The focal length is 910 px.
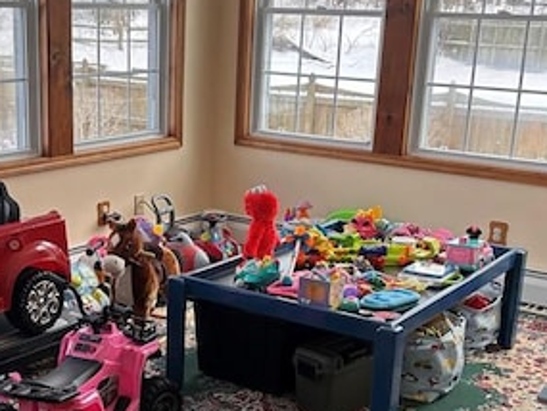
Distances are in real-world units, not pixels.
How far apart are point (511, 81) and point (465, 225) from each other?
2.62ft

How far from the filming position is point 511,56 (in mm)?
5015

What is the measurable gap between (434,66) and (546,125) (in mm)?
695

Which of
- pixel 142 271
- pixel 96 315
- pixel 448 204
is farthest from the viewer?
pixel 448 204

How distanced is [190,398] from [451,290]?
107 centimetres

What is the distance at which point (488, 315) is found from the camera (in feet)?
13.4

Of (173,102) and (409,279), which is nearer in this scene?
(409,279)

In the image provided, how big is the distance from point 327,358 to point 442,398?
577 mm

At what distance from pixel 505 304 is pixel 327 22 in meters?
2.20

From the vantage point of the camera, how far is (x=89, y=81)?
5.08 m

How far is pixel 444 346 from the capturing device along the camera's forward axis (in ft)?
11.6

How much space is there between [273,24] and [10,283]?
2830 millimetres

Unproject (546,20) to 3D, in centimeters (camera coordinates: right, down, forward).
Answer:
(138, -93, 488)

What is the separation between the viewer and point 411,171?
5287 millimetres

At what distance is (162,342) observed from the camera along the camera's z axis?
4.01 meters

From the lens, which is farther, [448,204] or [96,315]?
[448,204]

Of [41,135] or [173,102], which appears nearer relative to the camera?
[41,135]

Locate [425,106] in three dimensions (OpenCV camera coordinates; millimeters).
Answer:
(844, -548, 5285)

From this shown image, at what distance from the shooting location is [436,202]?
5.23 m

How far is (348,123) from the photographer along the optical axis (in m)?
5.56

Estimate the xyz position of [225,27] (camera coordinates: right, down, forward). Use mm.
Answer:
(-310, -1113, 5838)

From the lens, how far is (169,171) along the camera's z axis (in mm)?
5666

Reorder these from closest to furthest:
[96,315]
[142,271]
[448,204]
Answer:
1. [96,315]
2. [142,271]
3. [448,204]
